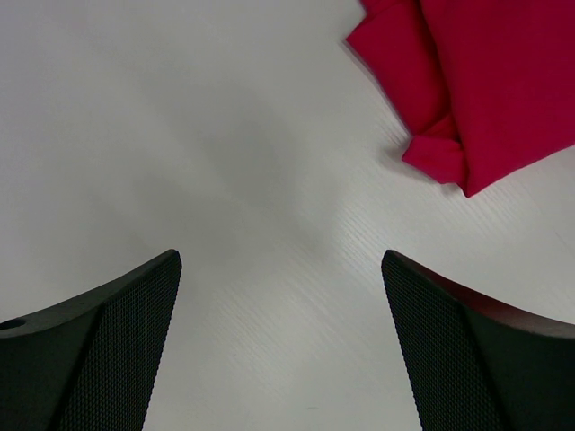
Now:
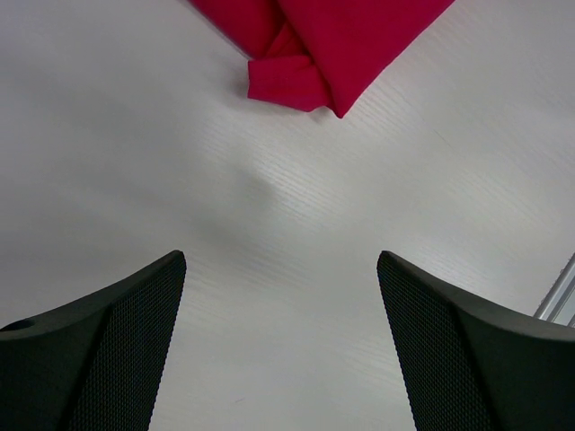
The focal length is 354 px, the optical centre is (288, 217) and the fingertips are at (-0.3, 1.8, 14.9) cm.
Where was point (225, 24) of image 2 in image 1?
[400, 106]
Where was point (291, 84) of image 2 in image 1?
[438, 160]
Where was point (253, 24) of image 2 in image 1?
[421, 111]
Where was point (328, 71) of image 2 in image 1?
[472, 157]
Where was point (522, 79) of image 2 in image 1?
out of view
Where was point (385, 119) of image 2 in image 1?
[508, 207]
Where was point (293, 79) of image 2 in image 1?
[441, 156]
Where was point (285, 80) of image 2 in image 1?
[435, 155]
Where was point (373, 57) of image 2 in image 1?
[512, 157]
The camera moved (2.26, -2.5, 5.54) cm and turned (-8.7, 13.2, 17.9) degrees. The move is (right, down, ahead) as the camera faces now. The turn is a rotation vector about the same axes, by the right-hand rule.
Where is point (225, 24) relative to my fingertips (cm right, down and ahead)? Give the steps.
In image 1: (400, 106)
Lens distortion: small
Without the rotation = (400, 106) rotated by (8.7, -13.2, -17.9) degrees = (272, 31)
Parallax in x = 272 − 225 = 47 px
Pixels from centre = 272 − 288 = -16 px
Depth = (focal length × move right − pixels from centre × move ahead) / parallax = (354 × 2.26 − (-16) × 5.54) / 47 = (800.04 − (-88.64)) / 47 = 888.68 / 47 = 18.9 cm
Right of the camera = (x − centre x) × depth / focal length = (225 − 288) × 18.9 / 354 = -3.4 cm
Down from the camera = (y − centre y) × depth / focal length = (24 − 217) × 18.9 / 354 = -10.3 cm
From the fingertips = (right, down, depth) − fingertips = (-3.4, -10.3, 18.9) − (-0.3, 1.8, 14.9) = (-3.1, -12.1, 4.0) cm
Would closing now pinch that exact spot? no
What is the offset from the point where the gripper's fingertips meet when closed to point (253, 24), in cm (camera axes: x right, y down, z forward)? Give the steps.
In image 1: (421, 111)
Lens distortion: small
Without the rotation = (421, 111) rotated by (8.7, -13.2, -17.9) degrees = (293, 32)
Parallax in x = 293 − 253 = 40 px
Pixels from centre = 293 − 288 = 5 px
Depth = (focal length × move right − pixels from centre × move ahead) / parallax = (354 × 2.26 − 5 × 5.54) / 40 = (800.04 − 27.7) / 40 = 772.34 / 40 = 19.3 cm
Right of the camera = (x − centre x) × depth / focal length = (253 − 288) × 19.3 / 354 = -1.9 cm
Down from the camera = (y − centre y) × depth / focal length = (24 − 217) × 19.3 / 354 = -10.5 cm
From the fingertips = (right, down, depth) − fingertips = (-1.9, -10.5, 19.3) − (-0.3, 1.8, 14.9) = (-1.6, -12.3, 4.4) cm
Would closing now pinch that exact spot? no
